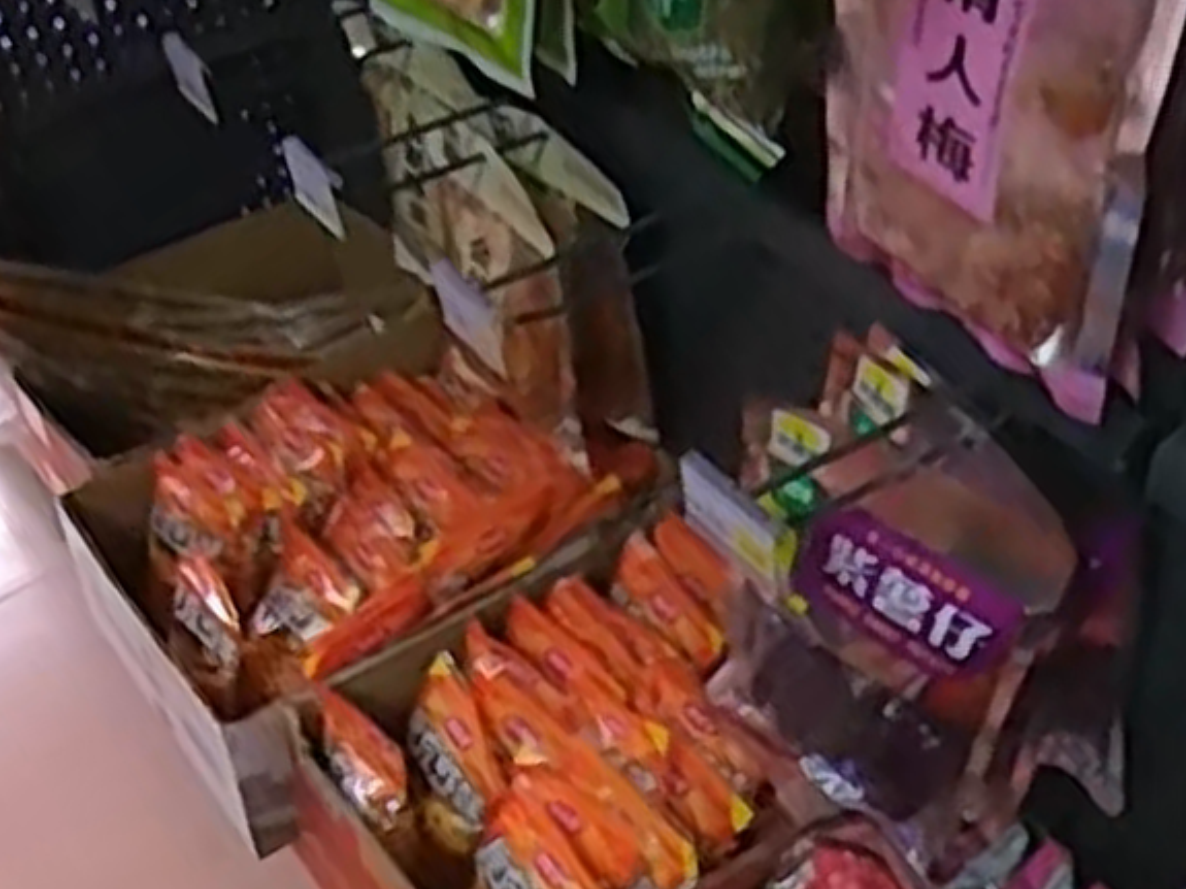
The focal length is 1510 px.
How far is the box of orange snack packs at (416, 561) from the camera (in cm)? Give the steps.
Opposite edges: (246, 836), (645, 442)
Actual size ≈ 42.6 cm
Size in pixels = √((645 − 246)² + (836 − 442)²) = 561 px
Depth = focal length × actual size / size in pixels = 1510 × 42.6 / 561 = 114.7 cm
